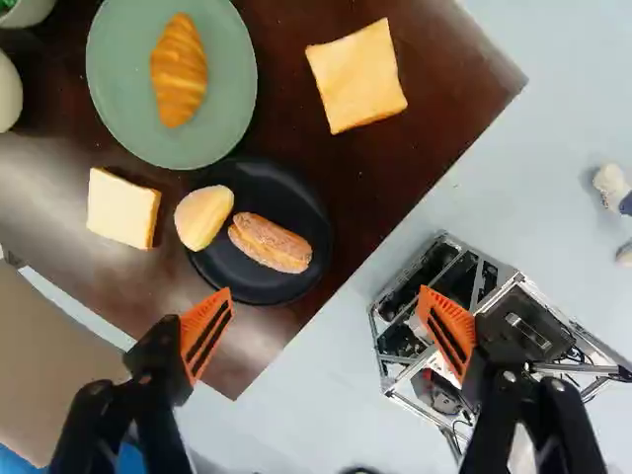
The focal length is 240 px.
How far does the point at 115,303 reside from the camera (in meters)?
0.474

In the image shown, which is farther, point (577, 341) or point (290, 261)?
point (577, 341)

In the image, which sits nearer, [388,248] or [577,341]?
[577,341]

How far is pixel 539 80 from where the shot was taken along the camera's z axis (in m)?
0.937

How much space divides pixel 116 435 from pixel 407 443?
6.739 feet

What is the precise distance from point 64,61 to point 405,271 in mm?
1233

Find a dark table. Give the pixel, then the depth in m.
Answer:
[336,189], 0.383 m

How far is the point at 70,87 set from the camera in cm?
35.7

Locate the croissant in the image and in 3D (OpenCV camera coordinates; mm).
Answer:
[178,74], at (-208, -242, 326)

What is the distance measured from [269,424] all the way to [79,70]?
1.952 meters

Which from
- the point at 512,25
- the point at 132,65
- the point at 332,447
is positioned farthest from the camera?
the point at 332,447

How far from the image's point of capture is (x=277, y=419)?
5.210 ft

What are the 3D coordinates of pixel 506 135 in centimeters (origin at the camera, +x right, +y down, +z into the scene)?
(77.6, -47.9, 100.6)

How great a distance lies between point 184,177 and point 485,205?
121.0cm

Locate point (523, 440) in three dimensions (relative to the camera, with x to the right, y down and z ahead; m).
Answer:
(0.402, 0.396, 0.462)

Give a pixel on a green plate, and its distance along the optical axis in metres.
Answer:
(113, 53), 0.333 metres

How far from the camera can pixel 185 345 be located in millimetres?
123

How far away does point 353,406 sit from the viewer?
152.5 cm

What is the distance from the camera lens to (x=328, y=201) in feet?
1.278

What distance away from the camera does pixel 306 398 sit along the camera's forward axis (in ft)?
4.980
